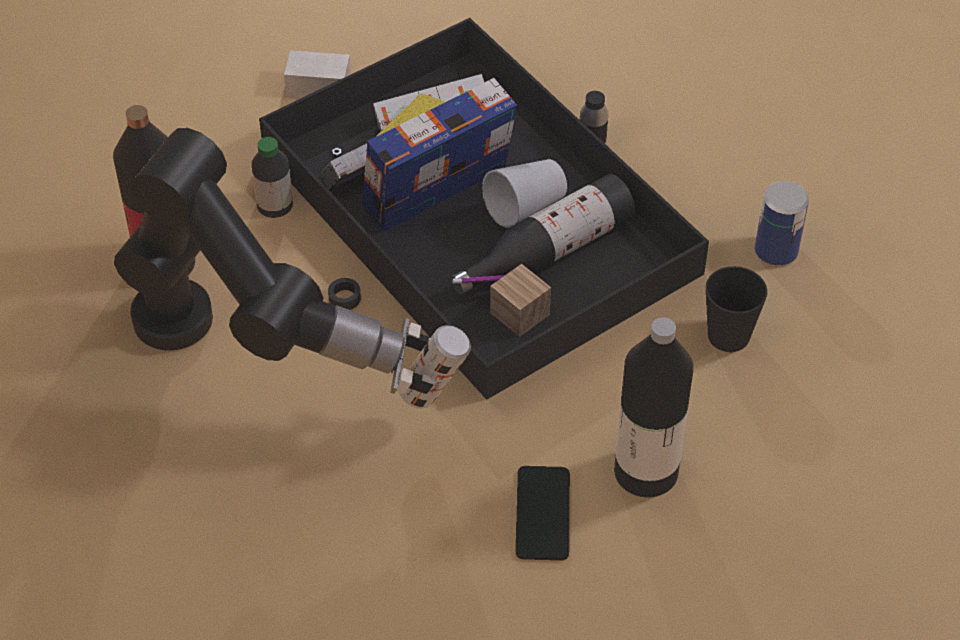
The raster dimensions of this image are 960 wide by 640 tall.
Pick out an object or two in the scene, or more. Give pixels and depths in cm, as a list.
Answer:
- box [437,154]: 273.6 cm

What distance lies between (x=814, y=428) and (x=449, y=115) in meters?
0.699

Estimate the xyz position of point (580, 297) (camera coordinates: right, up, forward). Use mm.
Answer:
(148, 33, 2738)

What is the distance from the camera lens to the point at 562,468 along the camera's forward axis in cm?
253.7

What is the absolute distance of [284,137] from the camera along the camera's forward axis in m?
2.930

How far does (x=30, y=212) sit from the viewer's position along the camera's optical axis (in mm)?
2849

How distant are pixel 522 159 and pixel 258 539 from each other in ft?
2.588

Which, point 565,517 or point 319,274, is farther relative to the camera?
point 319,274

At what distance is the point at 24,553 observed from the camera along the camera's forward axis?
2.460m

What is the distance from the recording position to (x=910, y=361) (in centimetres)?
266.7

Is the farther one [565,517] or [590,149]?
[590,149]

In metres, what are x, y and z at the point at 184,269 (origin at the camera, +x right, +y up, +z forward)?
(-0.411, 0.070, 2.591)

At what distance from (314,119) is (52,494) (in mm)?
767

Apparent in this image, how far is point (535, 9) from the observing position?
3.147 meters

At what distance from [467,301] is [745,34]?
745mm

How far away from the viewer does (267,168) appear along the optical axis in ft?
9.081

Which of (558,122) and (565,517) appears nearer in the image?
(565,517)

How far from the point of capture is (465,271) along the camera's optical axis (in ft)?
8.865
